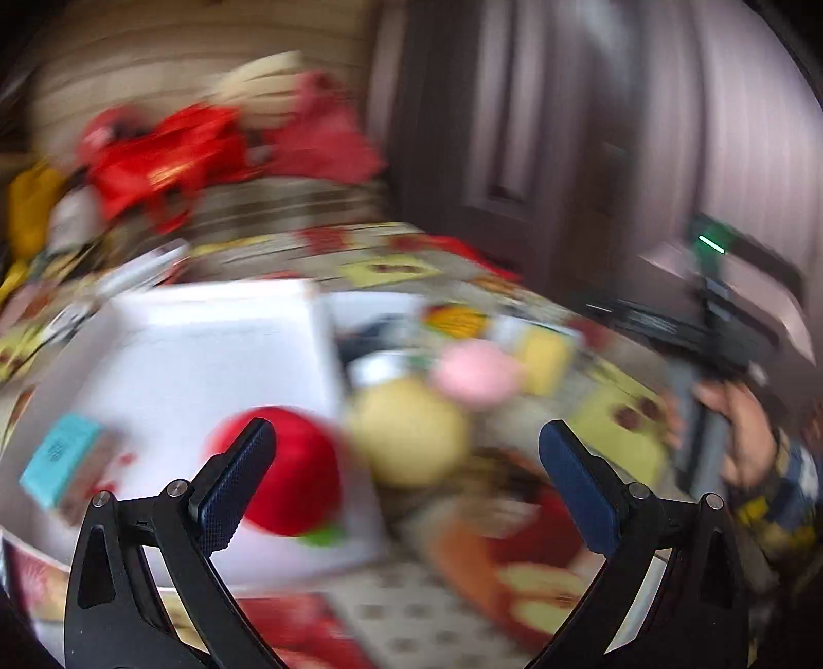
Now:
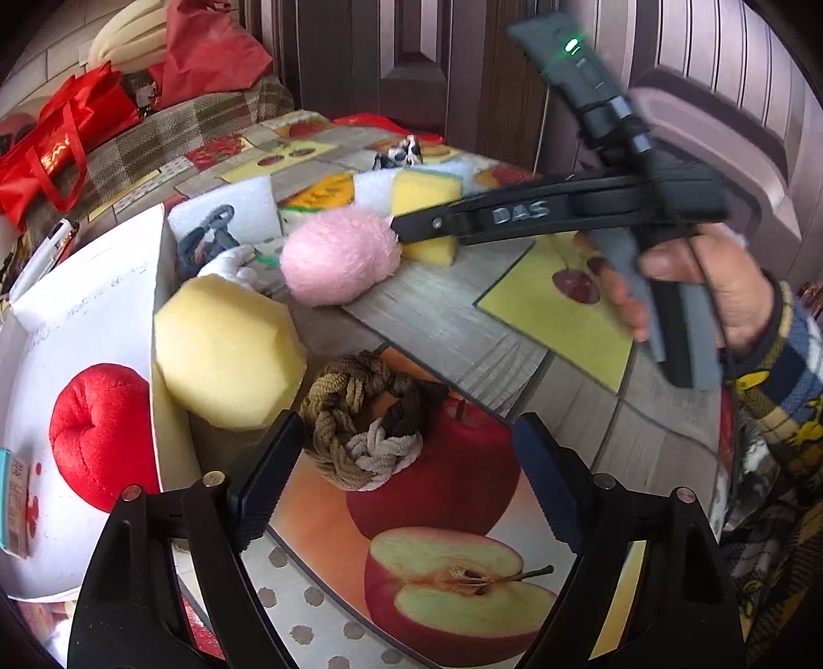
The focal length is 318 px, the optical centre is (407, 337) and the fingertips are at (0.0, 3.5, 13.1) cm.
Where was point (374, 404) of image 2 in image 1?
[502, 480]
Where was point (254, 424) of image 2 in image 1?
[424, 483]
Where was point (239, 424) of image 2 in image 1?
[415, 482]
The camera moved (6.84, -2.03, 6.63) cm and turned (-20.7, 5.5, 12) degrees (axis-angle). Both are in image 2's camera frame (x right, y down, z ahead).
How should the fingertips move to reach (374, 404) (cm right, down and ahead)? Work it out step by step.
Match in image 1: (502, 480)
Lens distortion: too large to triangulate
Depth by eye ≈ 13.0 cm
Right of the camera = (x - centre x) * depth / focal length = (374 - 407) * 13.0 / 318 = -1.3 cm
Down from the camera = (y - centre y) * depth / focal length = (404 - 337) * 13.0 / 318 = 2.7 cm
Offset = (right, down, depth) - fingertips = (-1.3, 2.7, 13.0) - (0.0, 3.5, 13.1) = (-1.3, -0.8, -0.1) cm
If I closed now, would that point be between the fingertips? yes
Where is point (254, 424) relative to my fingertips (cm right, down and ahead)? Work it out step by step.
Match in image 1: (424, 483)
Lens distortion: too large to triangulate
Depth by eye ≈ 11.7 cm
Right of the camera ≈ -6.3 cm
Down from the camera ≈ 3.6 cm
Offset = (right, down, depth) - fingertips = (-6.3, 3.6, 11.7) - (0.0, 3.5, 13.1) = (-6.3, 0.1, -1.4) cm
If I closed now, would that point be between the fingertips? no
